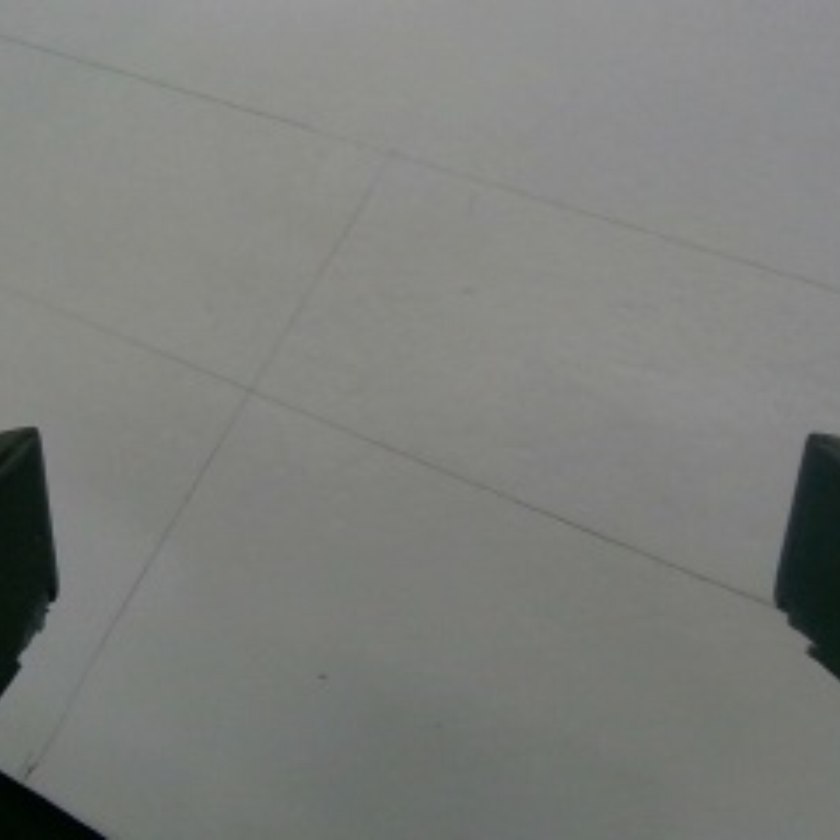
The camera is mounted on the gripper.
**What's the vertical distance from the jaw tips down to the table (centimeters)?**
7.7 cm.

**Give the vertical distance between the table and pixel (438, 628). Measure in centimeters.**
0.0 cm.

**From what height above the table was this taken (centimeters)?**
18.3 cm.

